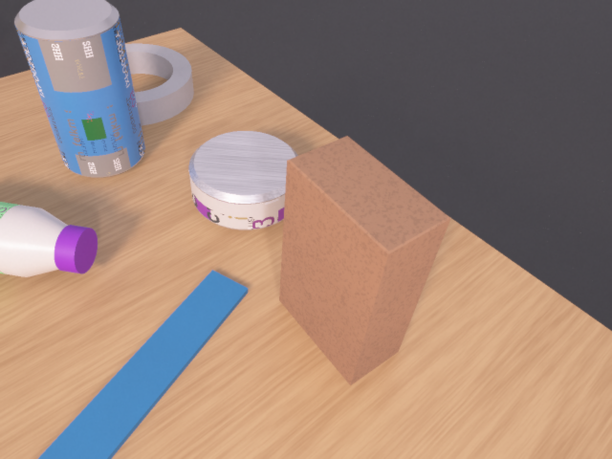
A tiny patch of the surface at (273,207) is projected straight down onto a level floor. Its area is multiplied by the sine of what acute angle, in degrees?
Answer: 0 degrees
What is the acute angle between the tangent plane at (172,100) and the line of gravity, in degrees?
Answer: 0 degrees
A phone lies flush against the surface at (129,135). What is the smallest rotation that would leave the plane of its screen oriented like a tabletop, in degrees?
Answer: 90 degrees
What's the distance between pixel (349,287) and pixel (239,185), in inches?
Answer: 6 inches
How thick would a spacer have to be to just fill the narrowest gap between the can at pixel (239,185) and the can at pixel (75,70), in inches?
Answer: 2 inches
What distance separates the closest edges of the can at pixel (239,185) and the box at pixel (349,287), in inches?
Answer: 2 inches
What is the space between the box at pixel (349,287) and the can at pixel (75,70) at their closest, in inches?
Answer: 7 inches
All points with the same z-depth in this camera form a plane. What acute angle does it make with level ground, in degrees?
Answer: 44 degrees
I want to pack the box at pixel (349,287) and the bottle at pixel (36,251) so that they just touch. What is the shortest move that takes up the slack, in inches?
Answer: 5 inches
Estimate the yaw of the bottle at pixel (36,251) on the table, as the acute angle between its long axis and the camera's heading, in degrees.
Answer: 86 degrees
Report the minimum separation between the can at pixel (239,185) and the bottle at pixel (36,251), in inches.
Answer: 3 inches
